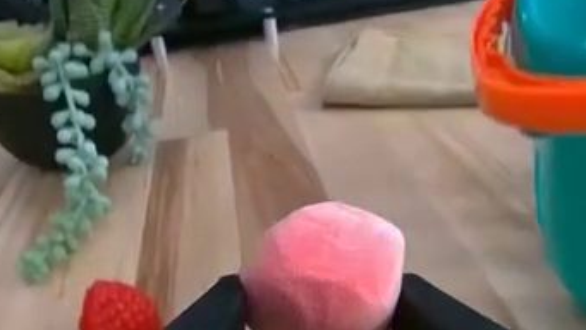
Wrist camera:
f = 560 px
- ok so the surface at x=284, y=102 and the surface at x=306, y=18, which one is further away from the camera in this shot
= surface at x=306, y=18
- How far away does the surface at x=280, y=294 sit from the point where this was shot? Measure in cm.
= 9.6
- How far is it from the surface at x=275, y=325 over to the surface at x=280, y=294? Measure in cm.
= 0.6
- Is the surface at x=320, y=26 nearer than 30 cm to the camera or not? Return a boolean.
= false
- If you measured straight from the surface at x=54, y=282 to the surface at x=109, y=24 with a ruler, what would you get? Measure in cm.
= 14.9
- Less than 10 cm between the lens and the surface at x=54, y=282? Return a boolean.
= false
- Looking at this photo, what's the depth of the surface at x=109, y=24? Measure in cm.
= 30.7
- How much distance separates the camera from the surface at x=275, y=325? Measure in cm.
= 9.7
